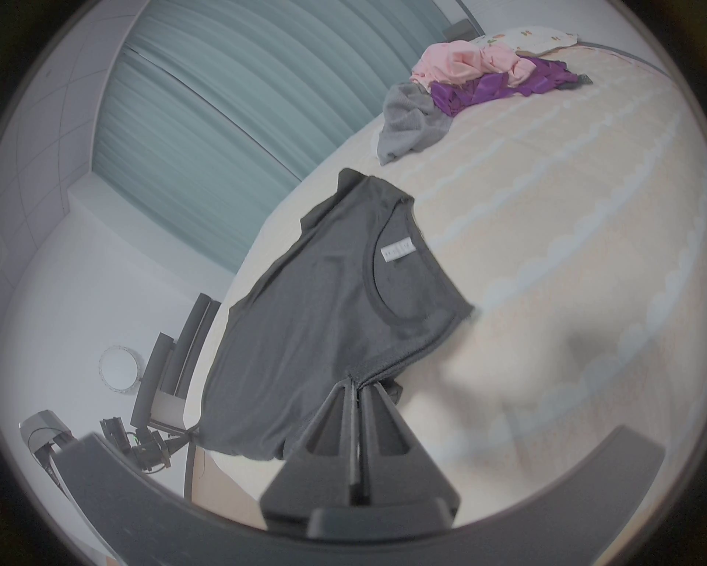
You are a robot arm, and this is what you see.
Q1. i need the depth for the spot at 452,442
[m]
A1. 0.083

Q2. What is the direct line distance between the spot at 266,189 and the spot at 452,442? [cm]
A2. 193.3

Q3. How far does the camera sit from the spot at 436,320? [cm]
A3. 12.2

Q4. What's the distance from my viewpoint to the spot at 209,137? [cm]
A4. 111.8

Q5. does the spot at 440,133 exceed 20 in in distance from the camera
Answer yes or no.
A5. no

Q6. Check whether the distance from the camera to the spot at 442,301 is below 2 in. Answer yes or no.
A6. no

